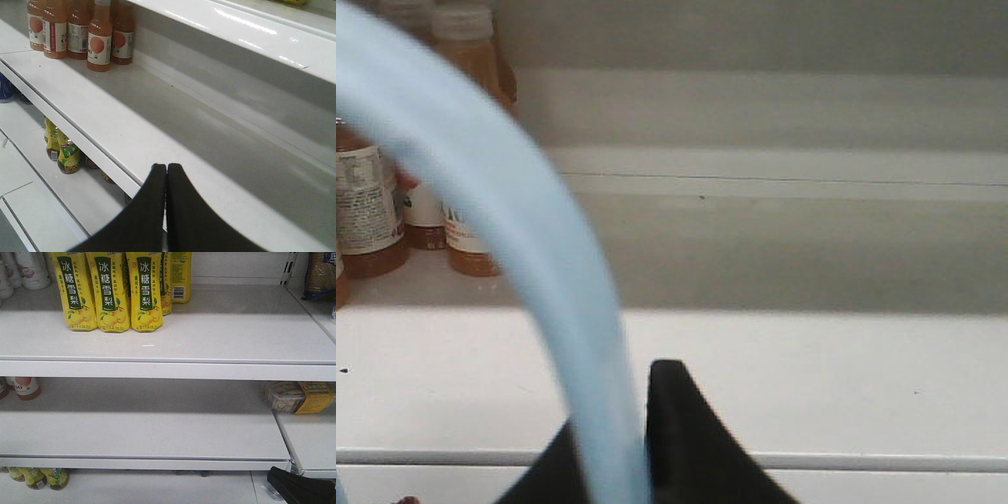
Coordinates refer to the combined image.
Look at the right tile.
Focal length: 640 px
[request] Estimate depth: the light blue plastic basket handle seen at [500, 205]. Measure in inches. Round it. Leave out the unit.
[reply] 3
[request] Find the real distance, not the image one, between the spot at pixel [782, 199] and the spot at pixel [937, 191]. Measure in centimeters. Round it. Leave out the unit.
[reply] 16
